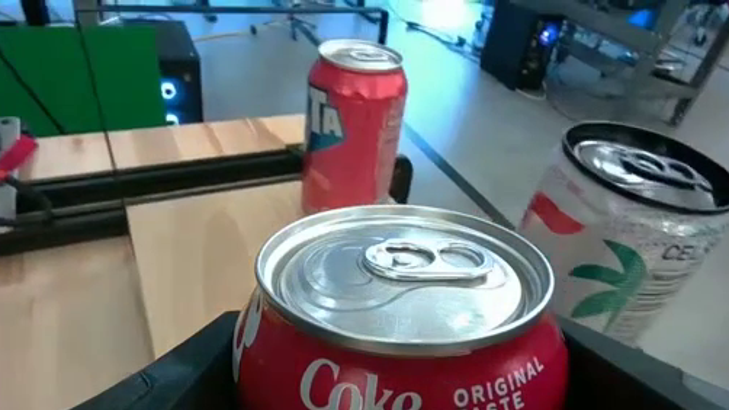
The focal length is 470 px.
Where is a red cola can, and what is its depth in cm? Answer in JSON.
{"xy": [401, 355], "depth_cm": 6.9}
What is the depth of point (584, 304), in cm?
15.3
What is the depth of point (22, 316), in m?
0.318
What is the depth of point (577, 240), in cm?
14.5
